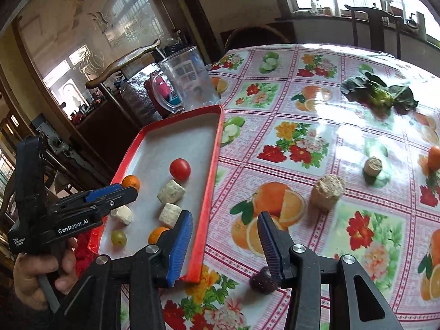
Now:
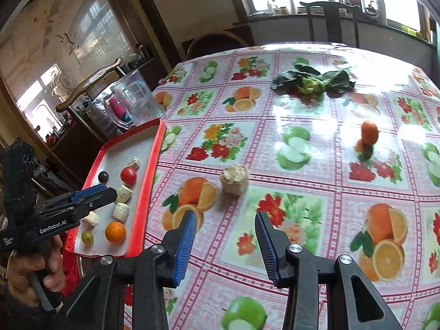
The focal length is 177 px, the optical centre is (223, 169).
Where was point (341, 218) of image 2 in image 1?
[414, 241]
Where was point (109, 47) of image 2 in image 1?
[145, 29]
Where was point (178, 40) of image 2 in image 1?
[216, 29]
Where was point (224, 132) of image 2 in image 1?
[301, 132]
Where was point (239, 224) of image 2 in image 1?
[330, 244]
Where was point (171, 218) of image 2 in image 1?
[245, 231]
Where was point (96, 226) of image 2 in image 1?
[130, 225]
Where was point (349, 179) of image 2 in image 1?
[420, 202]
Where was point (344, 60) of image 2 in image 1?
[402, 75]
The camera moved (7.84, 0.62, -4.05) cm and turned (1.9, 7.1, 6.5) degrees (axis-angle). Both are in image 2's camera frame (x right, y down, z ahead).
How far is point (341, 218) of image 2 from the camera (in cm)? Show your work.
Same point in image 1: (414, 241)
Lens distortion: too large to triangulate
Depth by eye ≈ 15.5 cm
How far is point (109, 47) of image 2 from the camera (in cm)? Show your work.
Same point in image 1: (145, 29)
Lens distortion: too large to triangulate
Depth by eye ≈ 103.6 cm
